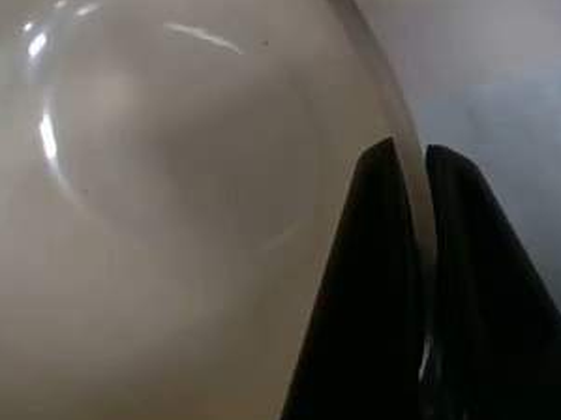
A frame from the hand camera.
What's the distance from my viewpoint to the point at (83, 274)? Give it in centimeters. 17 centimeters
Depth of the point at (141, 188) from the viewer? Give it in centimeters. 17 centimeters
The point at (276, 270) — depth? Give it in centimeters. 16 centimeters
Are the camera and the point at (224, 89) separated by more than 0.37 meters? no
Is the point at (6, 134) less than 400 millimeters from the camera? yes
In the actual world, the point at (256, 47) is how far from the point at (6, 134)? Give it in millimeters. 70 millimeters
